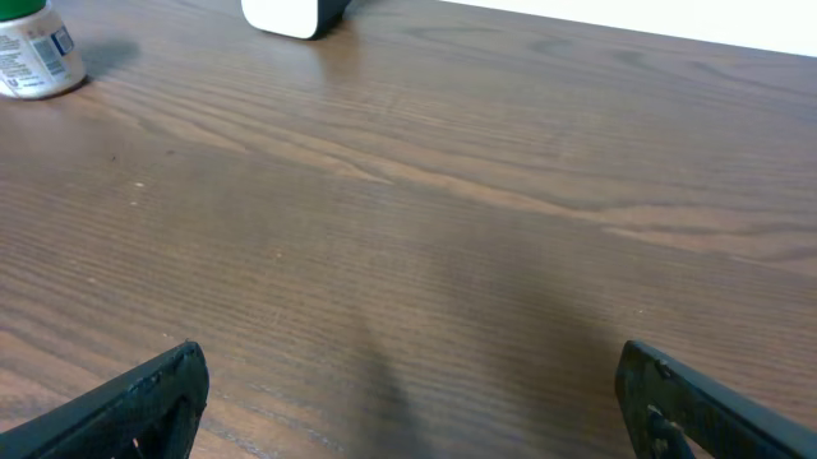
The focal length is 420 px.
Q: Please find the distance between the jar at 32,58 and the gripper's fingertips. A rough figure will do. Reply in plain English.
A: The gap between the jaw tips and the jar at 32,58 is about 41 centimeters.
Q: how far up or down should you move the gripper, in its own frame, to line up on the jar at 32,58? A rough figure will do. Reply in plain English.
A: In the tool frame, the vertical correction needed to align with the jar at 32,58 is 6 centimeters up.
